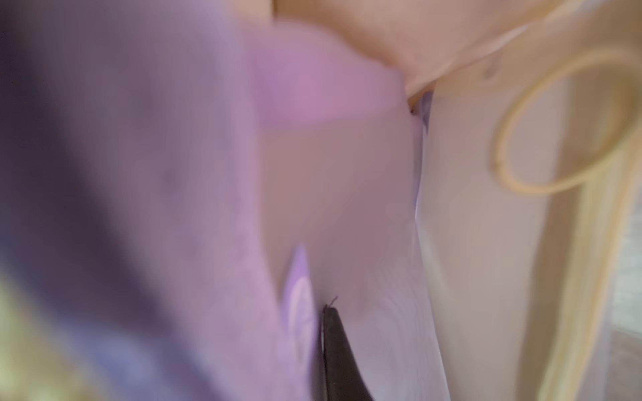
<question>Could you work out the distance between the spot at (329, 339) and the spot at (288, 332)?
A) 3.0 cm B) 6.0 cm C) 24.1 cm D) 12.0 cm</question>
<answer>B)</answer>
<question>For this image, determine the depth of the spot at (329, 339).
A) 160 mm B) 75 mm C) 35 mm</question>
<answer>B)</answer>
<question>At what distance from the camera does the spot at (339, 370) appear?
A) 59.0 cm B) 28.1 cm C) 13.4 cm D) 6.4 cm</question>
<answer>D)</answer>
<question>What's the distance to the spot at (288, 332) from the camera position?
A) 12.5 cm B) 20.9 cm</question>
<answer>A)</answer>
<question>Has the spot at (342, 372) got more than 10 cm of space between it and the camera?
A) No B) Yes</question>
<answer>A)</answer>
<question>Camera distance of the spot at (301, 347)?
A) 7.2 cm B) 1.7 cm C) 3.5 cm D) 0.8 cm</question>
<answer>A)</answer>
